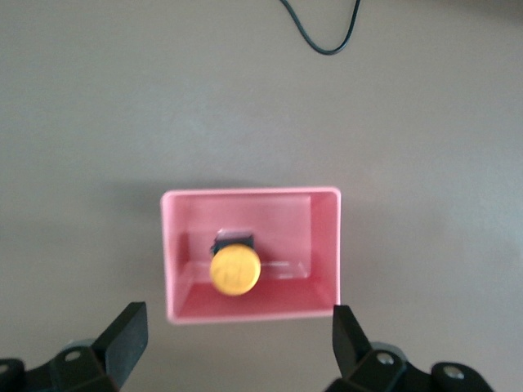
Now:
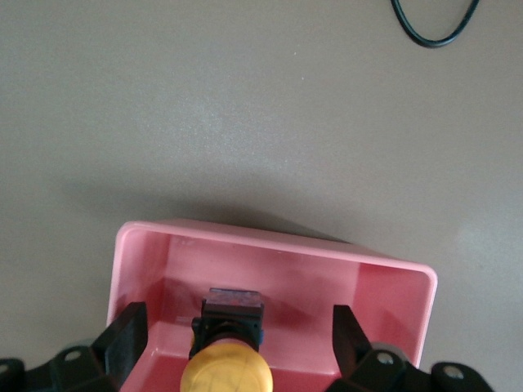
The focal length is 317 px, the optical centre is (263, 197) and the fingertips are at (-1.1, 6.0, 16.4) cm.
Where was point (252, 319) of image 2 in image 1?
[246, 240]
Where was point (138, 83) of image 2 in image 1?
[148, 113]
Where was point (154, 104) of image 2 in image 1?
[160, 124]
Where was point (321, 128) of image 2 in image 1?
[269, 120]
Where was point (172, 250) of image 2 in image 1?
[192, 211]
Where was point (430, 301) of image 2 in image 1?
[338, 207]
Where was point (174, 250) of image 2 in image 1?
[193, 211]
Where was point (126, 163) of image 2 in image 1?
[149, 165]
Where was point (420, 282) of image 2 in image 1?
[333, 198]
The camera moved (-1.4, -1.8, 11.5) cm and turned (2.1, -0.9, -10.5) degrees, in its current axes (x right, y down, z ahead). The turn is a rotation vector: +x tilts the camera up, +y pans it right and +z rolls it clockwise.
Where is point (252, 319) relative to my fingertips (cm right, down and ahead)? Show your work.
Match in image 1: (246, 240)
Lens distortion: small
With the camera's turn undone = (246, 240) rotated by (-2.1, 0.9, 10.5) degrees = (242, 248)
Disparity in y = 248 − 319 = -71 px
Pixels from centre = 248 − 197 = 51 px
Depth = (focal length × move down − pixels from centre × move ahead) / disparity = (317 × (-1.8) − 51 × 11.5) / (-71) = (-570.6 − 586.5) / (-71) = -1157.1 / (-71) = 16.3 cm
Right of the camera = (x − centre x) × depth / focal length = (252 − 263) × 16.3 / 317 = -0.6 cm
Down from the camera = (y − centre y) × depth / focal length = (319 − 197) × 16.3 / 317 = 6.3 cm
From the fingertips = (right, down, depth) − fingertips = (-0.6, 6.3, 16.3) − (-1.1, 6.0, 16.4) = (0.5, 0.3, -0.1) cm
Is that point where the fingertips would close? yes
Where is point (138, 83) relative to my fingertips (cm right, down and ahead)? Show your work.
Match in image 1: (148, 113)
Lens distortion: small
With the camera's turn undone = (148, 113) rotated by (-2.1, 0.9, 10.5) degrees = (171, 107)
Disparity in x = 171 − 138 = 33 px
Pixels from centre = 171 − 263 = -92 px
Depth = (focal length × move right − pixels from centre × move ahead) / disparity = (317 × (-1.4) − (-92) × 11.5) / 33 = (-443.8 − (-1058)) / 33 = 614.2 / 33 = 18.6 cm
Right of the camera = (x − centre x) × depth / focal length = (138 − 263) × 18.6 / 317 = -7.3 cm
Down from the camera = (y − centre y) × depth / focal length = (83 − 197) × 18.6 / 317 = -6.7 cm
From the fingertips = (right, down, depth) − fingertips = (-7.3, -6.7, 18.6) − (-1.1, 6.0, 16.4) = (-6.2, -12.7, 2.2) cm
Is that point where the fingertips would close? no
